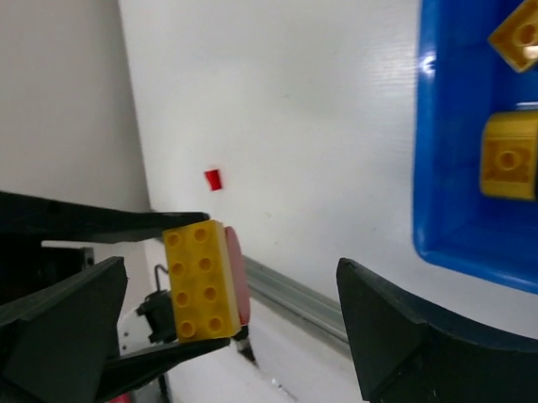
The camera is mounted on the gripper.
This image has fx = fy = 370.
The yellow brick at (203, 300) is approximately 1.3 inches in width.
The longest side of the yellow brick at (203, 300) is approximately 2.4 inches.
